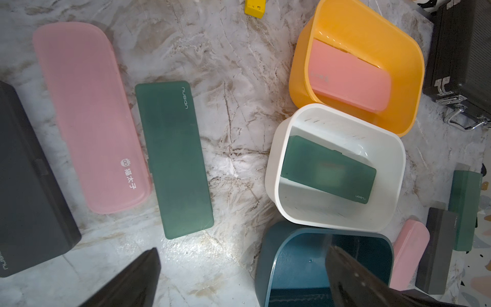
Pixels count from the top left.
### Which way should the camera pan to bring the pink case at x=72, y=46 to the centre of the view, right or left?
left

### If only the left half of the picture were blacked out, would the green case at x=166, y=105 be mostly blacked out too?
yes

